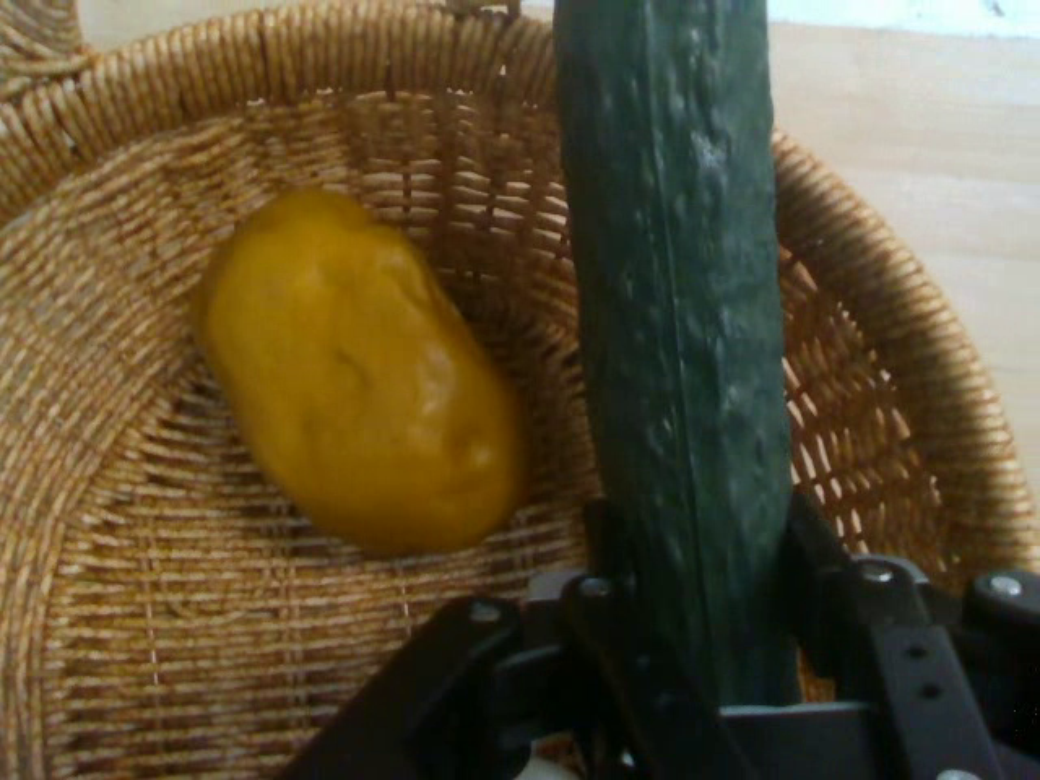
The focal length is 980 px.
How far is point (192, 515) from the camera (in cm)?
25.1
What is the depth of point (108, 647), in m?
0.243
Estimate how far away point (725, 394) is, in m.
0.153
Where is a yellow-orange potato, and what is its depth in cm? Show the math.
Pixel: (358, 392)
Endpoints: (247, 221), (466, 547)
Size in the image = √((466 − 247)² + (547 − 221)²) = 393 px
True size ≈ 8.7 cm
Depth = focal length × true size / size in the image = 980 × 8.7 / 393 = 21.7 cm
